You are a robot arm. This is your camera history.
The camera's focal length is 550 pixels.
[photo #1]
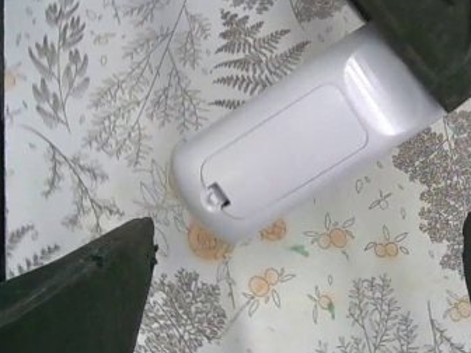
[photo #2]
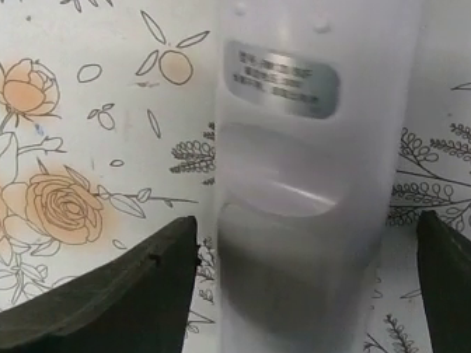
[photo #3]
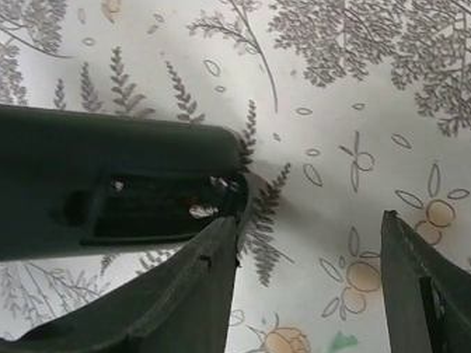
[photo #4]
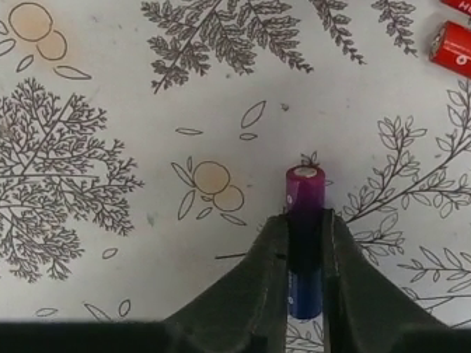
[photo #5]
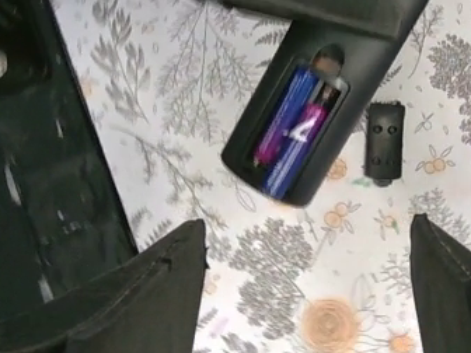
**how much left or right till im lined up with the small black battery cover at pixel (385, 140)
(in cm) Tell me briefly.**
Close to 5 cm to the right.

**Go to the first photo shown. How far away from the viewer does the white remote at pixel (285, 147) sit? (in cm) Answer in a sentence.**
It's 20 cm away.

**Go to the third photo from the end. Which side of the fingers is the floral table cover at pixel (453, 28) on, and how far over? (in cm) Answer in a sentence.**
That's 5 cm to the right.

